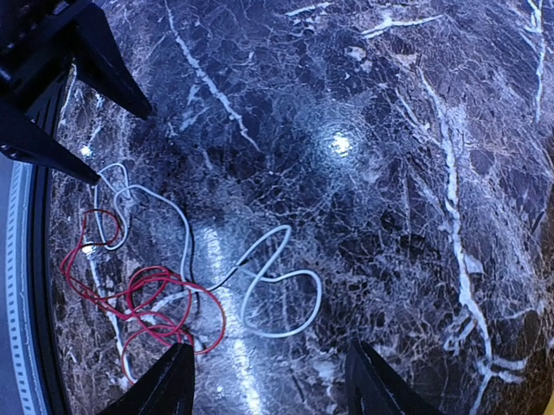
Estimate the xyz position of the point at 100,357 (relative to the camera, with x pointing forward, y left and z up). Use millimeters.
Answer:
(192, 135, -120)

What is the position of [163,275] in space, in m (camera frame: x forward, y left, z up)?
(0.189, 0.072, -0.045)

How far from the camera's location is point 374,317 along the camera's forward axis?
14.0 centimetres

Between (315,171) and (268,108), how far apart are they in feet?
0.192

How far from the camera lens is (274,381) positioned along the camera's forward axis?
0.484ft

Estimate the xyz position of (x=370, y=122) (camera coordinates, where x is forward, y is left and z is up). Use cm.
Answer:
(16.7, -6.2, 5.2)

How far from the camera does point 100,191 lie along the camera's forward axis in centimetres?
23.4

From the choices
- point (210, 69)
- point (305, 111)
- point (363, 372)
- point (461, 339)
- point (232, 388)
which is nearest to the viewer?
point (363, 372)

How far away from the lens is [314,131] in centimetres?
17.8

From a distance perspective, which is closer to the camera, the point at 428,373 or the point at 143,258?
the point at 428,373

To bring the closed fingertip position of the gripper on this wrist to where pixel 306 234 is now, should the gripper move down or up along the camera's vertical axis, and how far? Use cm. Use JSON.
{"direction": "up", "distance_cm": 3.7}

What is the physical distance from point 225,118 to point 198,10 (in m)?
0.160

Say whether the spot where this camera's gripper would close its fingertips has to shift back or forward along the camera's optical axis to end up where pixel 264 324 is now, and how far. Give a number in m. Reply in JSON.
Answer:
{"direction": "forward", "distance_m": 0.065}

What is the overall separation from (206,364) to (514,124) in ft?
0.794

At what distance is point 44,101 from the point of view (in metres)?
0.158

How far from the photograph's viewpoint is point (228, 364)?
0.521 feet

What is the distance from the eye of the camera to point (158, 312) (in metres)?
0.183

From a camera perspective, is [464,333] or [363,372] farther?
[464,333]

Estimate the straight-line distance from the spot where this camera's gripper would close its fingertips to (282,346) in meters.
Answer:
0.064

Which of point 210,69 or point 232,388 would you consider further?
point 210,69

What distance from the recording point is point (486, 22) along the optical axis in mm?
153

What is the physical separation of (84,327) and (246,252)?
0.543ft

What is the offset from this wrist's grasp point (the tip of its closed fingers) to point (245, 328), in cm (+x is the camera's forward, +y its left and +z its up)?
(6.8, 1.4, -1.8)

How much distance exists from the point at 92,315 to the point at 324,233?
7.73 inches

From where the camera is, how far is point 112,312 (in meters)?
0.197

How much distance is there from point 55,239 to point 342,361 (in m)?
0.279

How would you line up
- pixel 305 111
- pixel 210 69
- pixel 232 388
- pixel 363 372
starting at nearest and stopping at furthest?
pixel 363 372
pixel 232 388
pixel 305 111
pixel 210 69
